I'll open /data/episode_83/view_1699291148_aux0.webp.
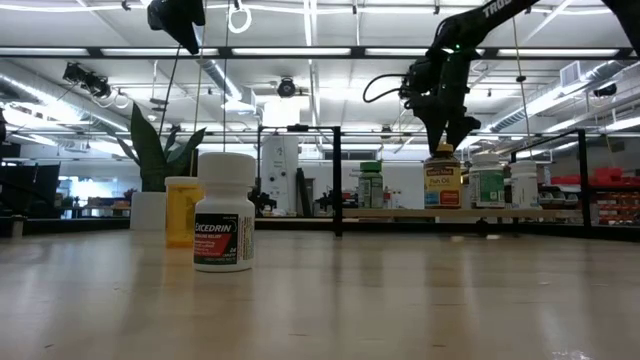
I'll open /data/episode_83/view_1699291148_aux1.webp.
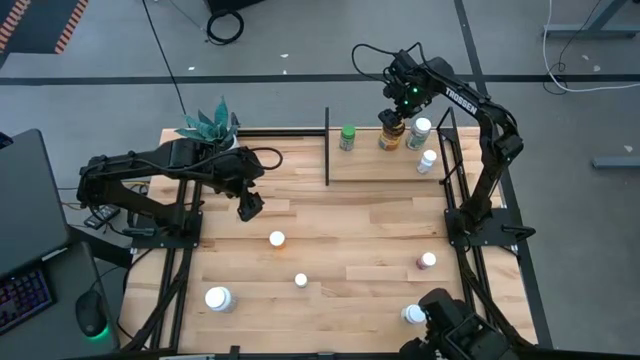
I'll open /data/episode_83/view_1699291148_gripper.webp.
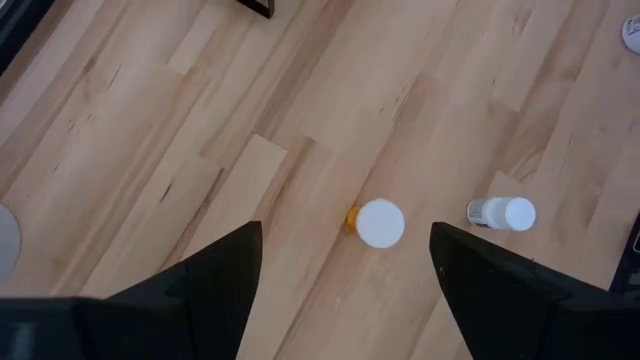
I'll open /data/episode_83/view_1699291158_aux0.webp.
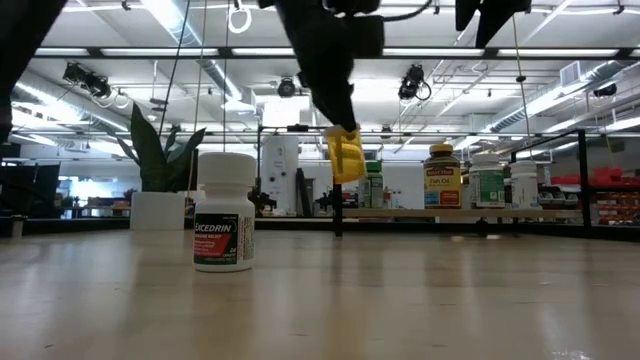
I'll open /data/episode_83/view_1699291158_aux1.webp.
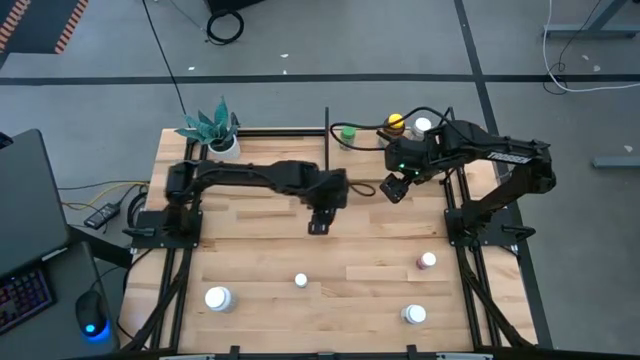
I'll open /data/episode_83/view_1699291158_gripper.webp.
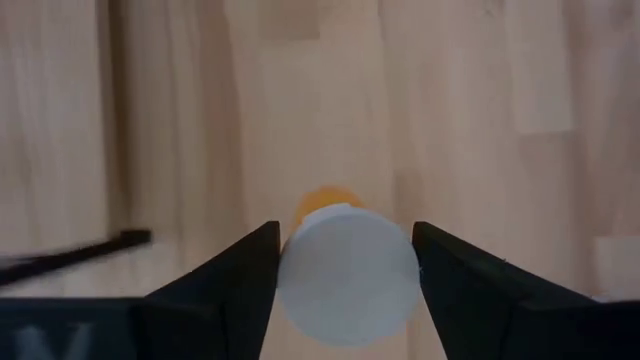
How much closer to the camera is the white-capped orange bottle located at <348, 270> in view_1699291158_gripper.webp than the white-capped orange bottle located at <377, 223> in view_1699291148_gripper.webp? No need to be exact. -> 206 mm
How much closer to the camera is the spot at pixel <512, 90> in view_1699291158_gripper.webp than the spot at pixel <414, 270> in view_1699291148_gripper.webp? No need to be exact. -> 135 mm
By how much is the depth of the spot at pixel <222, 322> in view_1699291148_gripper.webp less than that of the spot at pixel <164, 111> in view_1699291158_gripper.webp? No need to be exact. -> 169 mm
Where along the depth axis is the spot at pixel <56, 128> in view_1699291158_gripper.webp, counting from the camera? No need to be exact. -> 198 mm
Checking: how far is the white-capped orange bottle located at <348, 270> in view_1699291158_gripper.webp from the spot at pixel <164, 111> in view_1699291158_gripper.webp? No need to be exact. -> 212 mm
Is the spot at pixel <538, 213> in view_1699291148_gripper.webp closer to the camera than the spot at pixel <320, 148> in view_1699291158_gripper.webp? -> Nope
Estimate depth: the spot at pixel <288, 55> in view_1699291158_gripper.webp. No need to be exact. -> 242 mm
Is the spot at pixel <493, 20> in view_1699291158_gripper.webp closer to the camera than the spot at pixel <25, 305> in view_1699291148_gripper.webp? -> Nope
